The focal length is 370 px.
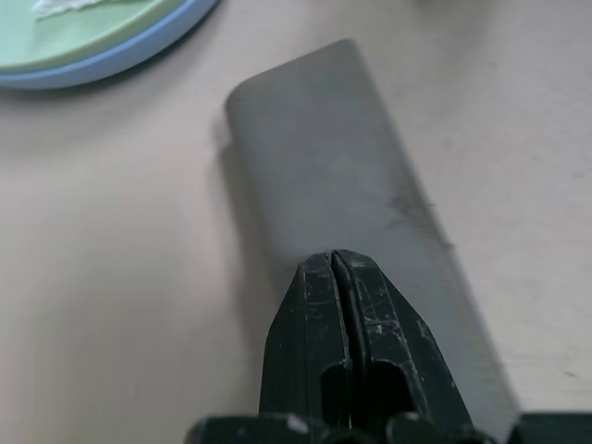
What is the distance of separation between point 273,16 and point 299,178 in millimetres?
118

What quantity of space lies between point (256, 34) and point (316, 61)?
6.2cm

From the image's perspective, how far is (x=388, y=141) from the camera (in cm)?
11.8

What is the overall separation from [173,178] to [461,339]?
12.7cm

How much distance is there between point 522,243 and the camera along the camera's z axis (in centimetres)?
13.7

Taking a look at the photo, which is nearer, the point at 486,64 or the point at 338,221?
the point at 338,221

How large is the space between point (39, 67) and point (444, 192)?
195 mm

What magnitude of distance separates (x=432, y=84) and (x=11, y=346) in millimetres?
210

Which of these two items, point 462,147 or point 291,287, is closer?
point 291,287

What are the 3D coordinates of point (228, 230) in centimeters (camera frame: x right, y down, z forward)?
(-2.8, 0.3, 14.8)

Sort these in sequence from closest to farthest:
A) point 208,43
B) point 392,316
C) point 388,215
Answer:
1. point 392,316
2. point 388,215
3. point 208,43

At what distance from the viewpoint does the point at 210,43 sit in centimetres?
18.1

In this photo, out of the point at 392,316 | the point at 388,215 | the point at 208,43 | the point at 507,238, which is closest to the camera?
the point at 392,316

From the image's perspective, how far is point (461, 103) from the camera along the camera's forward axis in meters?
0.159

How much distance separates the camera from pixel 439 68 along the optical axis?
16.5 cm

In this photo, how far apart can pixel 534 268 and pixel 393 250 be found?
0.229 ft

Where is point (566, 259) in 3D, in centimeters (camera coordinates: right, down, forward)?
(10.1, 1.3, 13.4)

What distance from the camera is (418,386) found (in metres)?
0.057

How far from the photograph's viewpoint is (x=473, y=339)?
3.87 inches

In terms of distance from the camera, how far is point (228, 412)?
0.417ft

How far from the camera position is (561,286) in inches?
5.17

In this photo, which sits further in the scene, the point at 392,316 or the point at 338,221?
the point at 338,221

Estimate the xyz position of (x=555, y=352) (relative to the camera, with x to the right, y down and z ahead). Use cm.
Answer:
(8.9, 4.5, 12.4)
